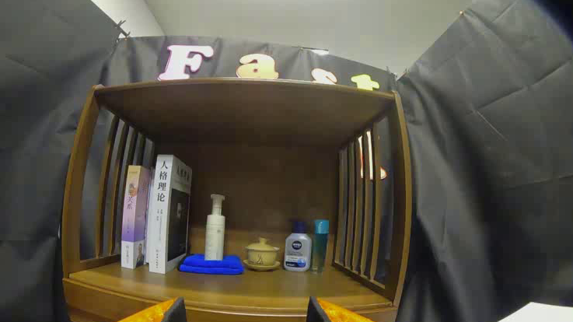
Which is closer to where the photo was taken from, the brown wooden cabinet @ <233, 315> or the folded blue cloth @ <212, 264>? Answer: brown wooden cabinet
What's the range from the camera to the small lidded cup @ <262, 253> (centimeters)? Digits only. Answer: 52.9
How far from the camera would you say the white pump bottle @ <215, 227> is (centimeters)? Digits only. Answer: 55.3
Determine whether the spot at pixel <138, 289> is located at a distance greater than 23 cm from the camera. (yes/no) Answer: Yes.
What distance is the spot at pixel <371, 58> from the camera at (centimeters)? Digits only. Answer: 205.8
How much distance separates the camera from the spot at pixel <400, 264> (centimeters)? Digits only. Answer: 32.3
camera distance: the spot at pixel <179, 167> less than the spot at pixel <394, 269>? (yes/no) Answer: No.
